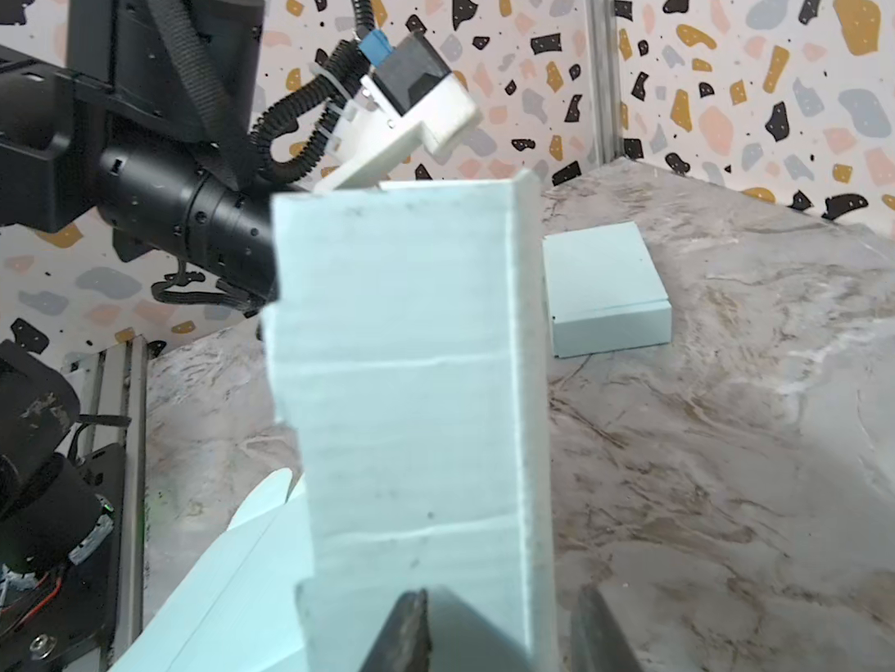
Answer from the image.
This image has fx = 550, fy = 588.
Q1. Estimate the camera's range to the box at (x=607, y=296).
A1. 49.0 cm

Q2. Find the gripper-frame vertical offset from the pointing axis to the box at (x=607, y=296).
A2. 12.9 cm down

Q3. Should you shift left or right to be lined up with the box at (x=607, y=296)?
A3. right

